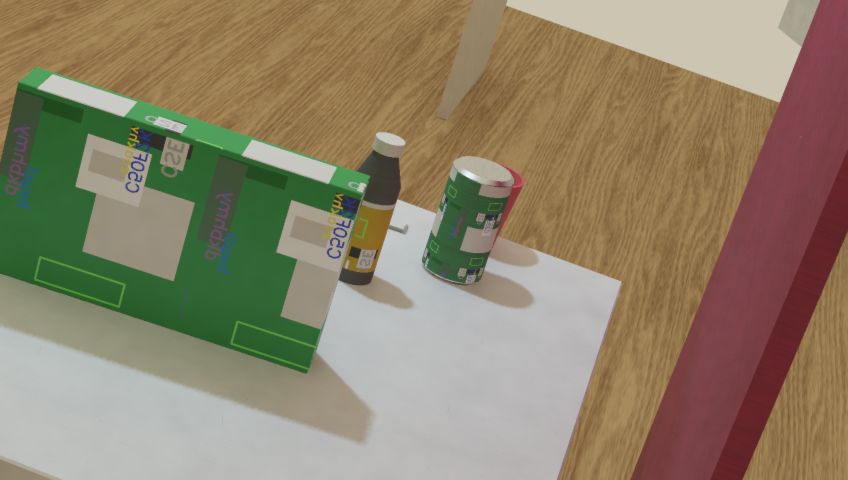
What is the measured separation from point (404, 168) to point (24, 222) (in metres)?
3.091

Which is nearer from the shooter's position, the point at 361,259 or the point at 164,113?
the point at 164,113

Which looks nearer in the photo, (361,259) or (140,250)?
(140,250)

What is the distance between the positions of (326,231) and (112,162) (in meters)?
0.195

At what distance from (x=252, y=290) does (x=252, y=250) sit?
3.8cm

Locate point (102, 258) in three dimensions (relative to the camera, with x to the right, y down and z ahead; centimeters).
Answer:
(-28.4, 1.6, 163.2)

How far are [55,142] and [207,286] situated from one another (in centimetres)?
18.2

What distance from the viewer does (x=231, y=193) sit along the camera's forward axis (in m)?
1.595

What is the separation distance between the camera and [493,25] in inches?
214.64

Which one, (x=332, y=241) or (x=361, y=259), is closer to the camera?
(x=332, y=241)

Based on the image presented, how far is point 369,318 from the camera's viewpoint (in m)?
1.791

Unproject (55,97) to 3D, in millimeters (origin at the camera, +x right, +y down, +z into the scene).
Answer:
(-316, -122, 1582)

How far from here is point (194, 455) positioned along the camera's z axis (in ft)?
4.822

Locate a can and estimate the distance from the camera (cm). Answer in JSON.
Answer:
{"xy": [467, 220], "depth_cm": 189.2}

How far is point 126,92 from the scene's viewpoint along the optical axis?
15.114ft

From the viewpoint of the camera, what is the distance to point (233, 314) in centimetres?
163.6

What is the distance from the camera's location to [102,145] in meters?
1.593

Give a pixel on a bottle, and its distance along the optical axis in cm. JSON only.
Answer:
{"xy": [374, 209], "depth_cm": 181.7}

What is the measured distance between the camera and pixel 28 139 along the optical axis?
159.9 cm
